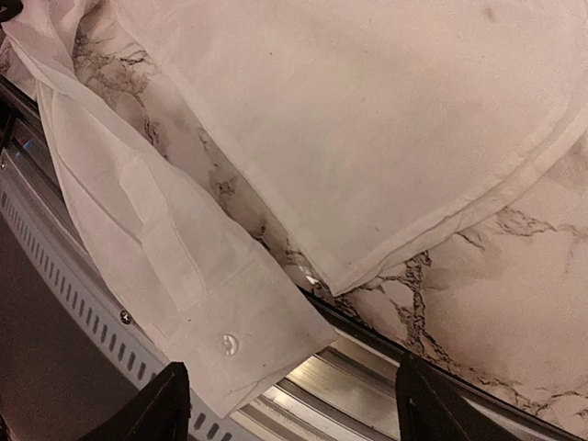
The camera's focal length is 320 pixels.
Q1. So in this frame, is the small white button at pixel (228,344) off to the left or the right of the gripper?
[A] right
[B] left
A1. [B] left

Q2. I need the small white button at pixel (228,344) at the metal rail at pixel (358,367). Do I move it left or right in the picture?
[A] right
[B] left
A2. [A] right

